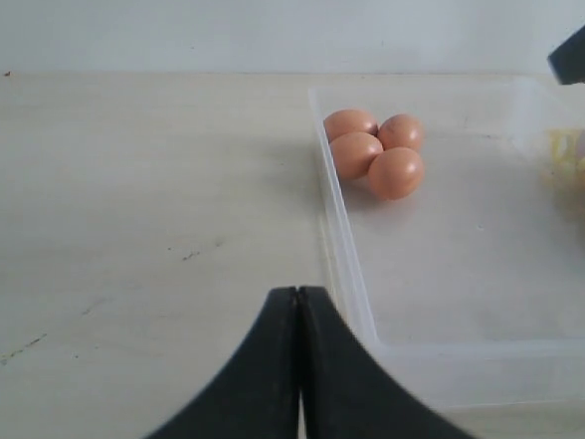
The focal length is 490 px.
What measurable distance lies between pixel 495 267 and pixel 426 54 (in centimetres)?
36.0

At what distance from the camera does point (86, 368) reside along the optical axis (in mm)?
287

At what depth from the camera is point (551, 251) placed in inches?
15.08

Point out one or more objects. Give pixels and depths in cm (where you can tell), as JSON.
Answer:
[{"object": "box wall", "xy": [344, 265]}, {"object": "eggs", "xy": [373, 156], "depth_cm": 40.9}]

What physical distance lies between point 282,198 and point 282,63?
265mm

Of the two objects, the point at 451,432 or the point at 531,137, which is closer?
the point at 451,432

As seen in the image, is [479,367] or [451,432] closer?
[451,432]

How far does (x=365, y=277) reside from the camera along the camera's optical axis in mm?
351

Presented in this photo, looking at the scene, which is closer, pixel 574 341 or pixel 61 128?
pixel 574 341

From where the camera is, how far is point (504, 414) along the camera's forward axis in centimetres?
27.8

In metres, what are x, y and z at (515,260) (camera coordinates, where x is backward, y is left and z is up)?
(-0.373, -0.168, -0.030)

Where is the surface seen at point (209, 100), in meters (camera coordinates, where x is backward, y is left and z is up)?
(-0.557, 0.096, 0.137)

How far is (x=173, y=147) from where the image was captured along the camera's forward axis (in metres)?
0.472

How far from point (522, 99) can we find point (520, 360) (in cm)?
32.2

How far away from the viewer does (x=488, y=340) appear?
0.317 metres

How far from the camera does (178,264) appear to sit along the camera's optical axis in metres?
0.353

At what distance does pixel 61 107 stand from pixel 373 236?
36.7cm

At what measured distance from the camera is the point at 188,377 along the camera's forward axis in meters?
0.286
